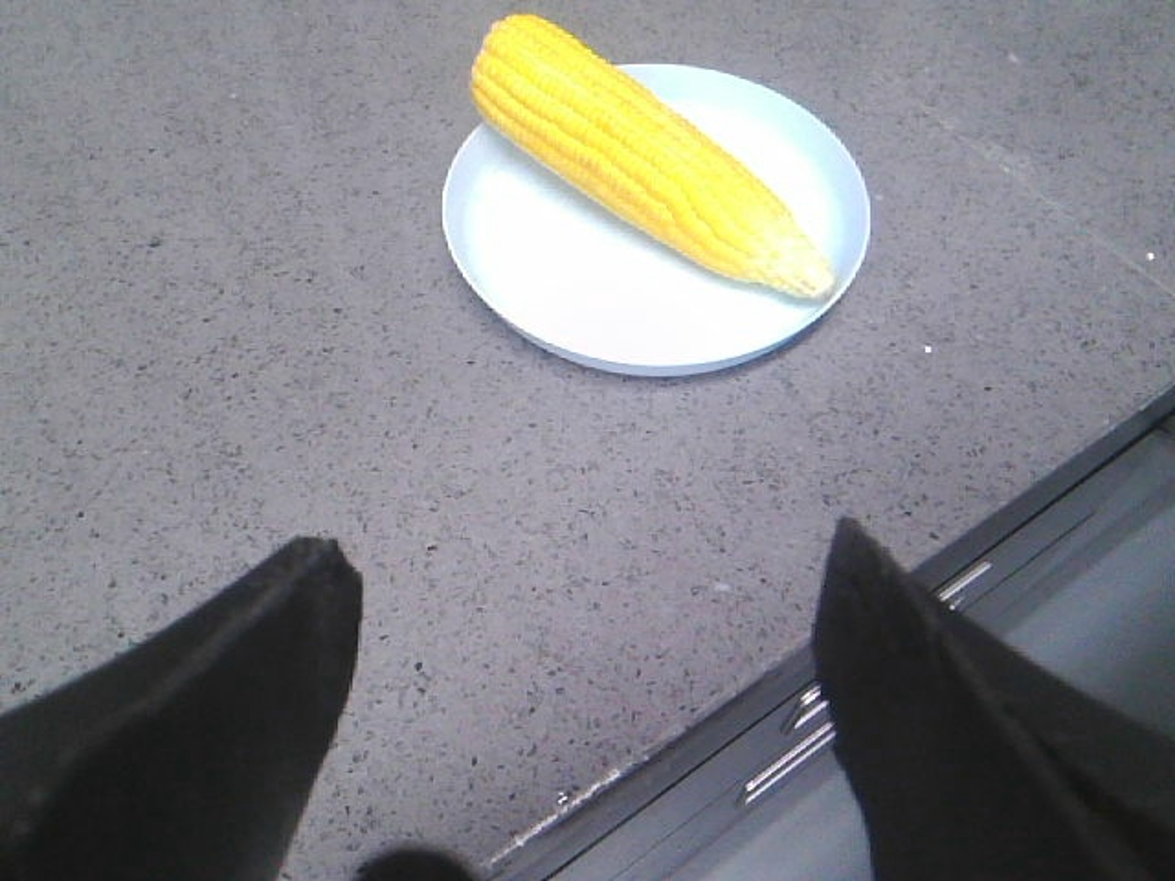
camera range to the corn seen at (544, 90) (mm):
375
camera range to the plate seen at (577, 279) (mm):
383
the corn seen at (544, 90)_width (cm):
4.6
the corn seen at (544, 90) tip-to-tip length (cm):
17.9
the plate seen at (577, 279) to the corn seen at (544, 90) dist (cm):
7.9
